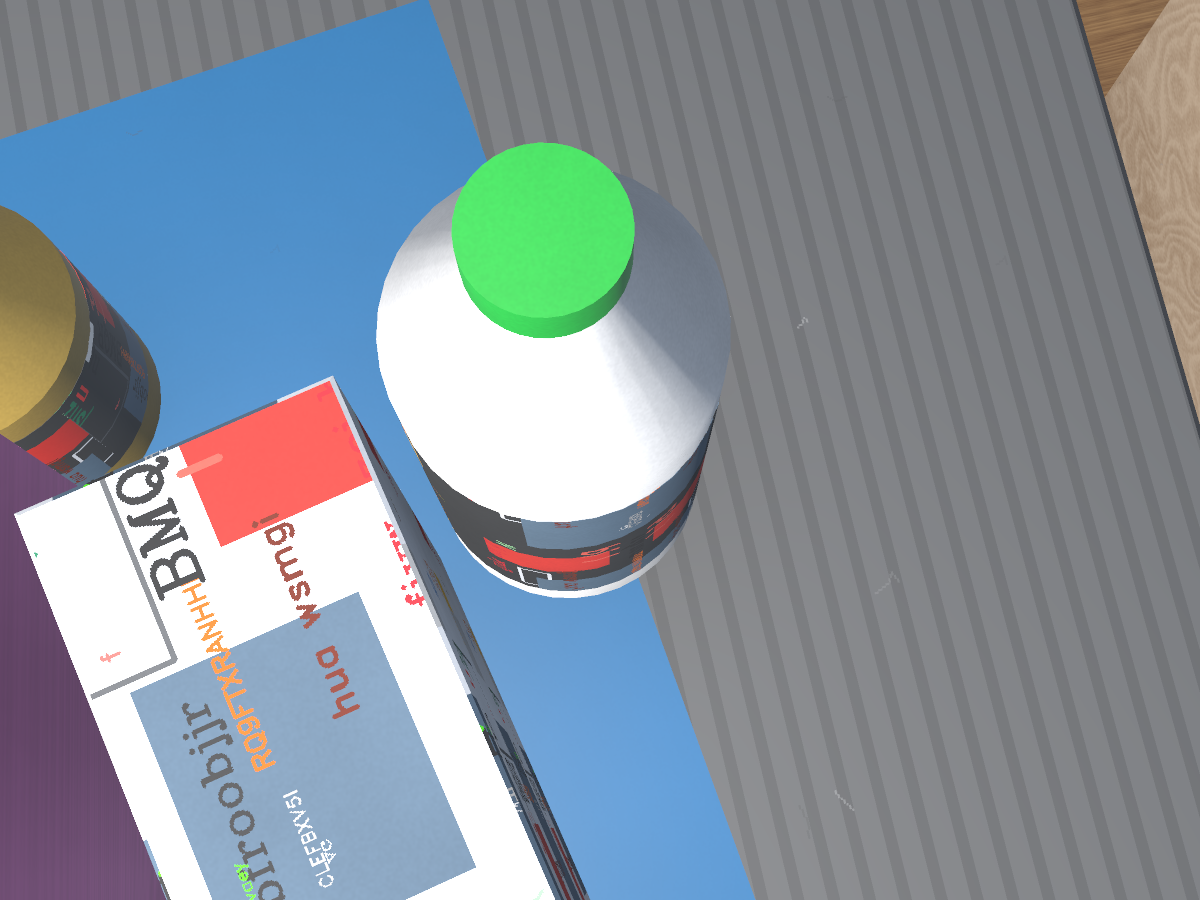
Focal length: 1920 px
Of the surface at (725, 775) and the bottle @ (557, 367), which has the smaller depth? bottle @ (557, 367)
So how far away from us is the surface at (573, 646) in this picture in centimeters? 50.8
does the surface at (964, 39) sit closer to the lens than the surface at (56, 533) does no
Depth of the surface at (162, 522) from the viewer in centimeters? 30.5
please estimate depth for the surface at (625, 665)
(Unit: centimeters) 50.7
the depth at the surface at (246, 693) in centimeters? 30.0
